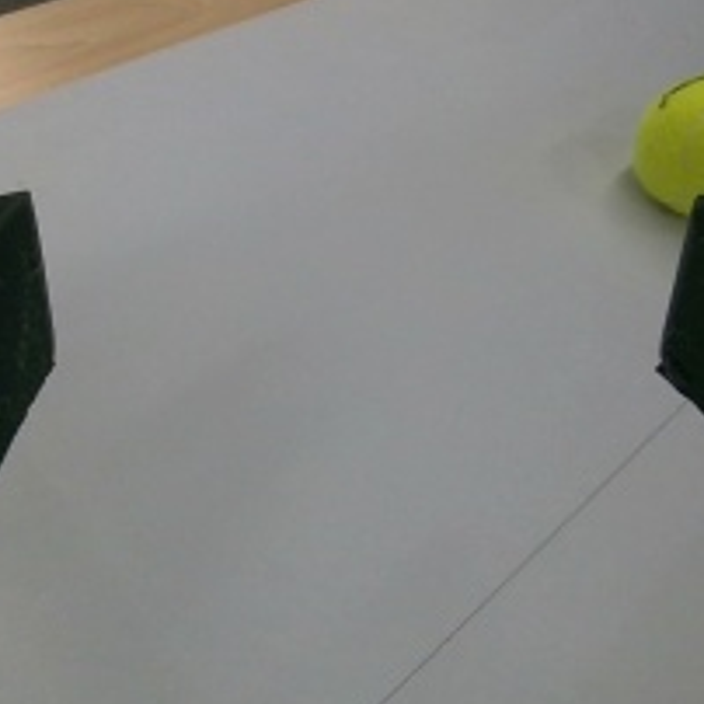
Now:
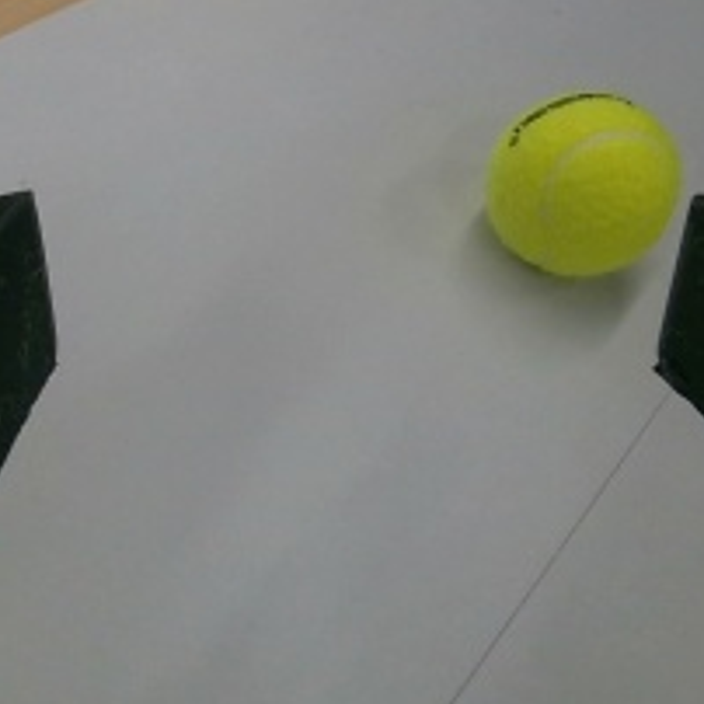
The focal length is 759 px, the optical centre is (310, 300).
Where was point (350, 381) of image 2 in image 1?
[525, 270]
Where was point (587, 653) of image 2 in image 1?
out of view
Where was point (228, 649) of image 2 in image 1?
[441, 424]
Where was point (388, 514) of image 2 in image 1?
[556, 358]
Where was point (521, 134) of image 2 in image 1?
[669, 99]
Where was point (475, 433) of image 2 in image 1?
[622, 316]
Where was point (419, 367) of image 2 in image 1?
[578, 268]
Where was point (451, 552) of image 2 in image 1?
[604, 389]
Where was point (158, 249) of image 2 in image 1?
[378, 168]
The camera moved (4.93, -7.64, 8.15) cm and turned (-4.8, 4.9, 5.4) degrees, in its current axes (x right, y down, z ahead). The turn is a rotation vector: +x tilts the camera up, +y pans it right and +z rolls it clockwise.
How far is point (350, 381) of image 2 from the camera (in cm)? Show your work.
Match in image 1: (525, 270)
Lens distortion: small
Corrected for the turn = (525, 270) rotated by (4.8, -4.9, -5.4) degrees = (451, 190)
Disparity in y = 190 - 381 = -191 px
Pixels from centre = 190 - 300 = -110 px
Depth = (focal length × move down - pixels from centre × move ahead) / disparity = (759 × (-7.64) - (-110) × 8.15) / (-191) = (-5798.76 - (-896.5)) / (-191) = -4902.26 / (-191) = 25.7 cm
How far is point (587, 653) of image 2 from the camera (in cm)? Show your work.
Match in image 1: out of view, so can't triangulate
Depth by eye ≈ 21.7 cm
